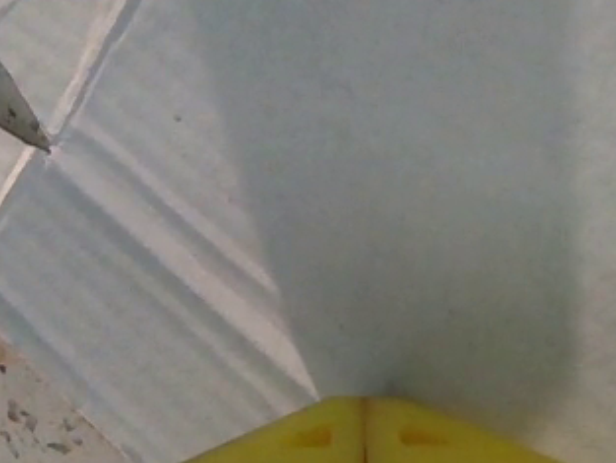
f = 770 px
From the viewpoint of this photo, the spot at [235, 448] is 8 centimeters away.
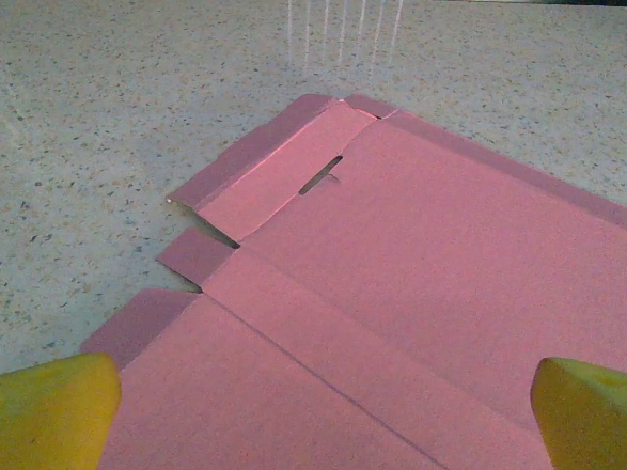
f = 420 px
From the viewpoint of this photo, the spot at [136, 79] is 29 centimeters away.
